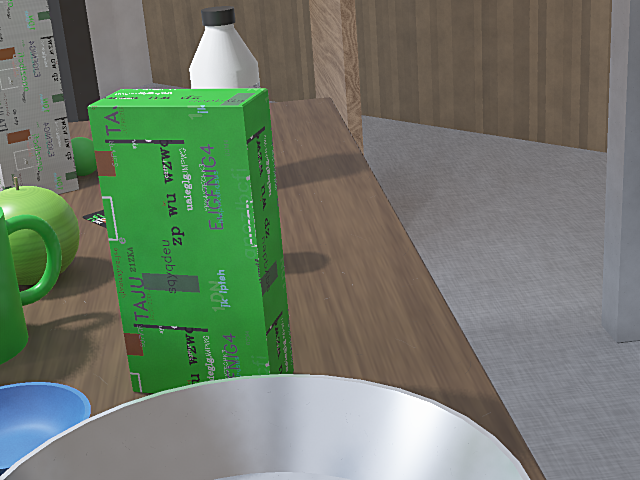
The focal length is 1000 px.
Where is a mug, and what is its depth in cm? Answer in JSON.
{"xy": [8, 283], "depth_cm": 64.6}
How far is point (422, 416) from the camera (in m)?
0.478
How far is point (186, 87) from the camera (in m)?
4.266
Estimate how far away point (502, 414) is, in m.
0.547
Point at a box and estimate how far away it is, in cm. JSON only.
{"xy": [193, 233], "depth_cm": 54.6}
